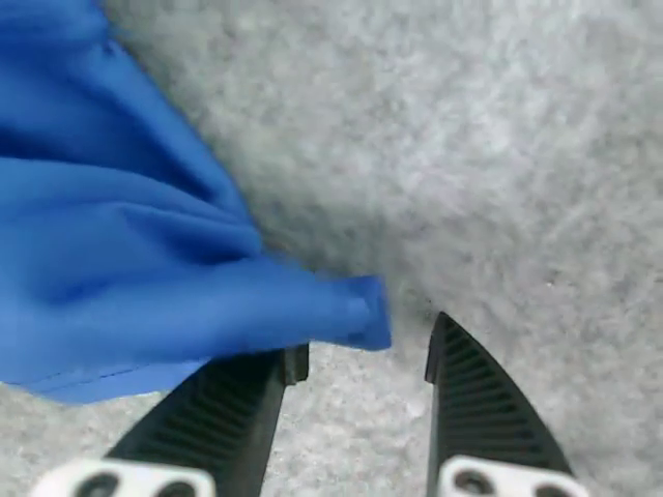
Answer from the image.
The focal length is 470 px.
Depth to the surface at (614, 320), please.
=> Approximately 0.120 m.
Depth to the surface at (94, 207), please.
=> Approximately 0.086 m.
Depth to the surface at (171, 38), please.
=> Approximately 0.093 m.
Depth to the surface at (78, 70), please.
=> Approximately 0.087 m.
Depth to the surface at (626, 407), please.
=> Approximately 0.135 m.
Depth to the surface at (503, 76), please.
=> Approximately 0.093 m.
